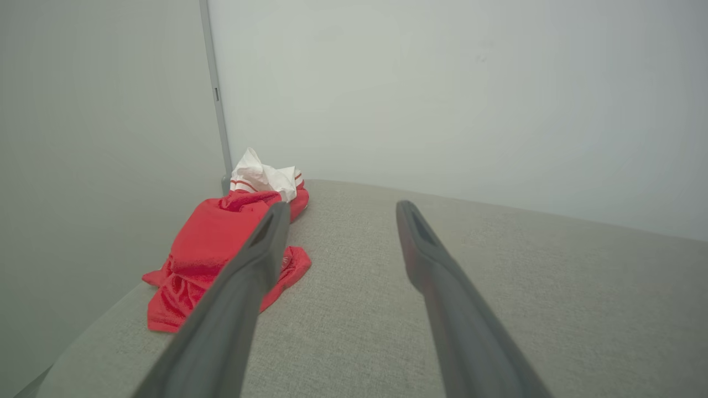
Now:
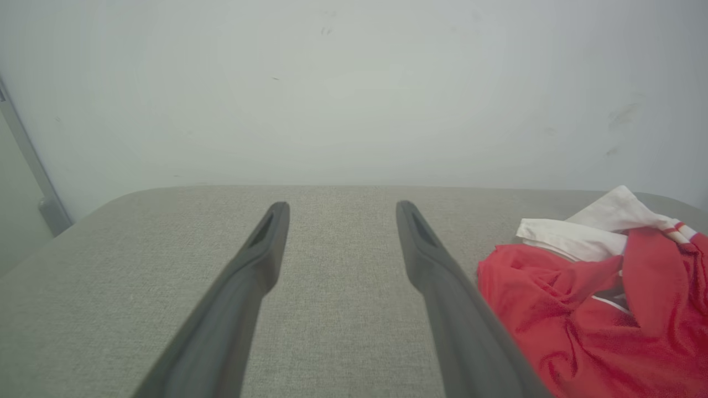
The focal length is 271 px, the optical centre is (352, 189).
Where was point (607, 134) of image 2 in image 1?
out of view
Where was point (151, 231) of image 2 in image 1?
[328, 208]
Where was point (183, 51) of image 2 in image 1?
[353, 72]
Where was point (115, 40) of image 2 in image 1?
[304, 61]
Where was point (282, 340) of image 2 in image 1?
hidden
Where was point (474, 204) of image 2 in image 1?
[628, 239]
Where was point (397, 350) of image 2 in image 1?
[556, 342]
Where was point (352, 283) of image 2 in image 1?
[506, 280]
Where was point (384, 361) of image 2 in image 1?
[544, 347]
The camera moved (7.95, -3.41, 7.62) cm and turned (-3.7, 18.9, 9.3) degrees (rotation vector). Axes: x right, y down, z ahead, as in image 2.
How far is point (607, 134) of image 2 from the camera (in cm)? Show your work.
Same point in image 1: out of view, so can't triangulate
Depth ≈ 66.3 cm
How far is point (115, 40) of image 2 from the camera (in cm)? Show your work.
Same point in image 1: (304, 61)
Lens distortion: too large to triangulate
Depth ≈ 51.6 cm
